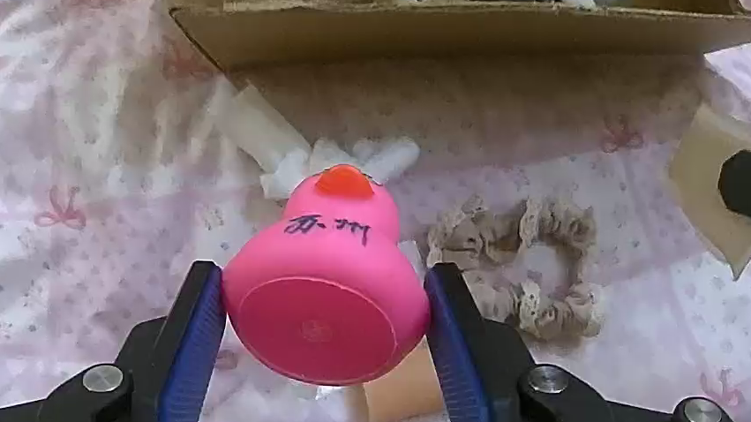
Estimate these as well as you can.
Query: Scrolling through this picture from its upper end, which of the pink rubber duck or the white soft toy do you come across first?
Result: The white soft toy.
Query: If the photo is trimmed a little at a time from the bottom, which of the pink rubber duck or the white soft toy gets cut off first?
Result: The pink rubber duck.
